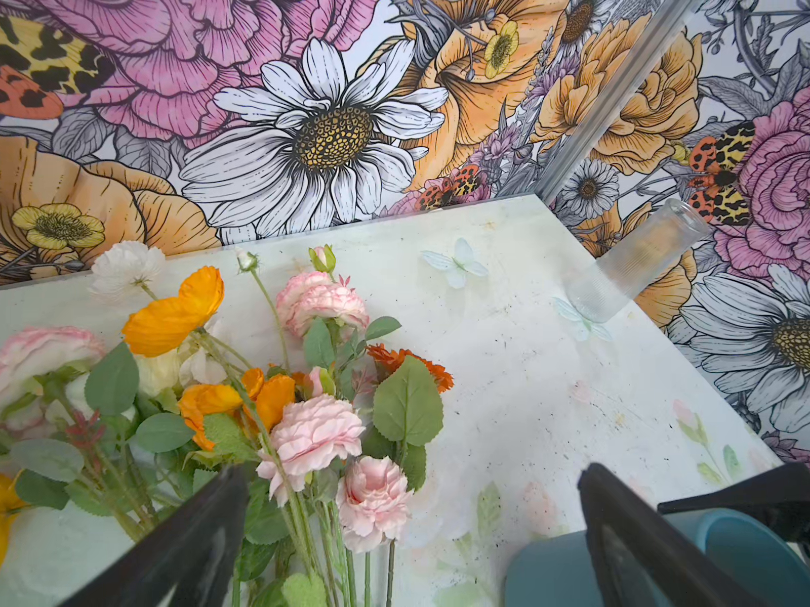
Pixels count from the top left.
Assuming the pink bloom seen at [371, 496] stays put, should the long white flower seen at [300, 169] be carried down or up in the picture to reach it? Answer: down
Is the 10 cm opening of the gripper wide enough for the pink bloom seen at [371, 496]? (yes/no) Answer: yes
